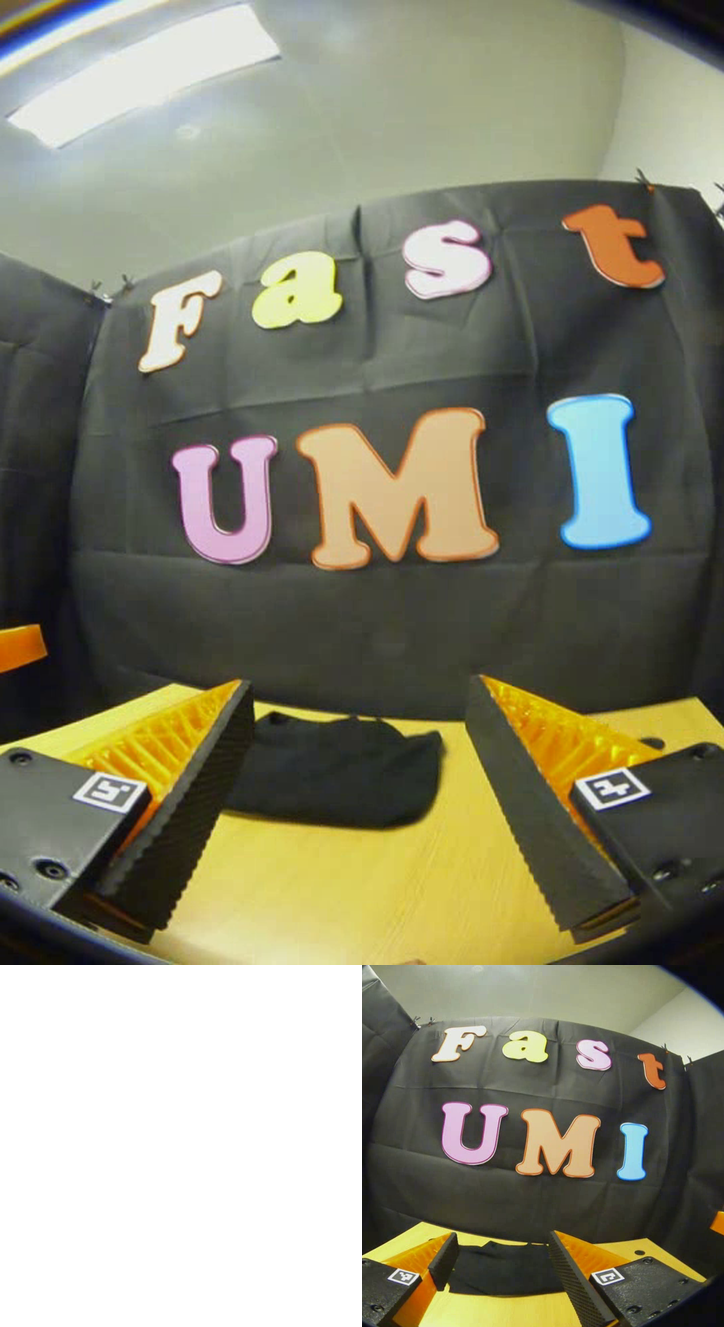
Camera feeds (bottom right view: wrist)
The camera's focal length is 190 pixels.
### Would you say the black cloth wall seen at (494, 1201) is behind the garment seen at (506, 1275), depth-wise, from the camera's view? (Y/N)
Y.

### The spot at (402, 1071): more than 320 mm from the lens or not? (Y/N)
Y.

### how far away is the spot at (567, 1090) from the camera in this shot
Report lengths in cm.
77.0 cm.

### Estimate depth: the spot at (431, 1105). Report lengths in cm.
69.9 cm.

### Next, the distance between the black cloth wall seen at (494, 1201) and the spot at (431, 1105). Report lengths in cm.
57.2 cm.

